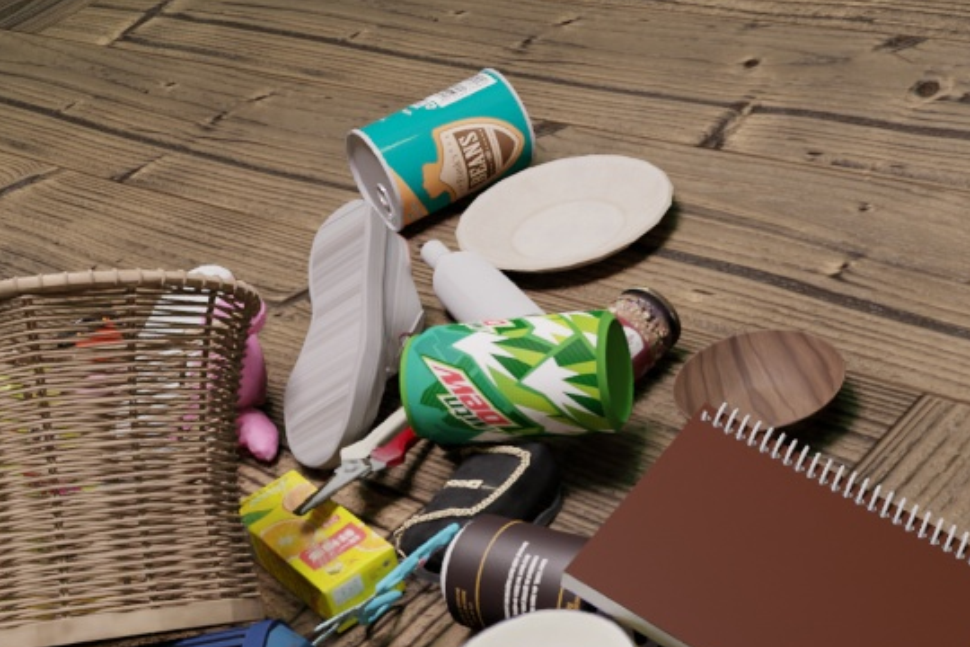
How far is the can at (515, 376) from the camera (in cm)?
112.1
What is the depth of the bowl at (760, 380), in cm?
113.8
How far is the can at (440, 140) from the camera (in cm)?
150.7
